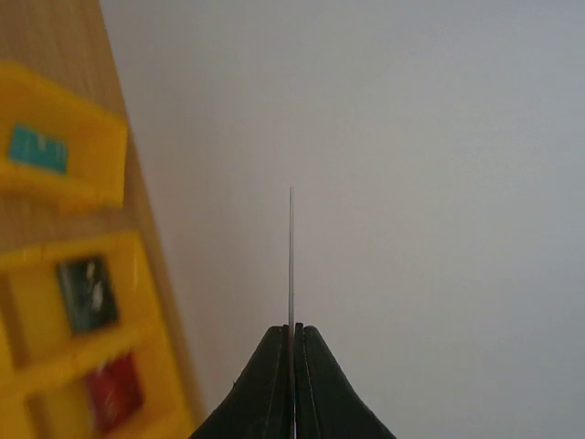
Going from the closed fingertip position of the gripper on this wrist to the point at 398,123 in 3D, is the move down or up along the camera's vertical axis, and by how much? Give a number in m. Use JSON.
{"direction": "up", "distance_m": 0.144}

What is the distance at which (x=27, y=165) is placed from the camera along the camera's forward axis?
43.3 centimetres

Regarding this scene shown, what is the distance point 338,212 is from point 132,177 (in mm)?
342

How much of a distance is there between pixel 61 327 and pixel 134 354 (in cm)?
10.0

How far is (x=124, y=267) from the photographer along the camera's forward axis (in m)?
0.469

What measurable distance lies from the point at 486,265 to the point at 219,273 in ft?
1.204

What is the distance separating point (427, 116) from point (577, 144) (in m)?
0.147

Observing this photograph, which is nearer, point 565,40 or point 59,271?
point 565,40

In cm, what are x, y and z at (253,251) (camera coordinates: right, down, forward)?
(-5.3, 5.1, 52.8)

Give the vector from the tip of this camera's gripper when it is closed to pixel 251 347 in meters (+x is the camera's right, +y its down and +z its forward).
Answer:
(-0.059, 0.166, 0.453)

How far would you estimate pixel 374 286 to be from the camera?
1.503 feet

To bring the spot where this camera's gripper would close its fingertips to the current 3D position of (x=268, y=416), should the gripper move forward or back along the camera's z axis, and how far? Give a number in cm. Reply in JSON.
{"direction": "back", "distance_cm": 4.0}

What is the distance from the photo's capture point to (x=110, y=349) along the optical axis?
39.2 centimetres

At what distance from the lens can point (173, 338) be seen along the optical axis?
57.4cm

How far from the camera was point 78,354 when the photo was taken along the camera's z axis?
1.182 ft

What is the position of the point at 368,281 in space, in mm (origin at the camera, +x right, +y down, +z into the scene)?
(101, 82, 460)

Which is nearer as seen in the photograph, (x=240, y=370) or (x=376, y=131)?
(x=376, y=131)

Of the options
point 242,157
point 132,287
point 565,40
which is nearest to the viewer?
point 565,40

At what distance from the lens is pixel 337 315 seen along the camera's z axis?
19.06 inches

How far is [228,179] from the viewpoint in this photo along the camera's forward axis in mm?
533

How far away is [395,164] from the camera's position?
430 millimetres

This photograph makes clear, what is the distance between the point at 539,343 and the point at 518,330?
23 millimetres

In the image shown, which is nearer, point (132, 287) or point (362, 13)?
point (362, 13)

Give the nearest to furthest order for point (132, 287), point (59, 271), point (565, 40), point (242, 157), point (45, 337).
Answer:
1. point (565, 40)
2. point (45, 337)
3. point (59, 271)
4. point (132, 287)
5. point (242, 157)

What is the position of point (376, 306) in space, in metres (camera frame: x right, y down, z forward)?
(0.110, 0.115, 0.460)

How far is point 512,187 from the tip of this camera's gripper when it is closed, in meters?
0.379

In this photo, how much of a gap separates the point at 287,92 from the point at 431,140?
19.5cm
